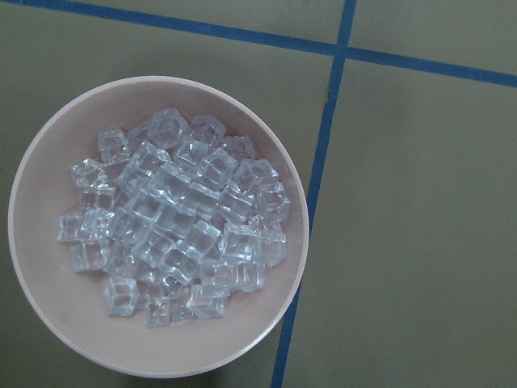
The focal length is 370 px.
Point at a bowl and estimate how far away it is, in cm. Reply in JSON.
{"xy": [67, 299], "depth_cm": 27.7}
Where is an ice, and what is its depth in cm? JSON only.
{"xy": [121, 293], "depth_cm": 29.8}
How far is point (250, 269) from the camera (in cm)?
29.1
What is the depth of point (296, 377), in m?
0.35
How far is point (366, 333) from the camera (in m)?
0.34
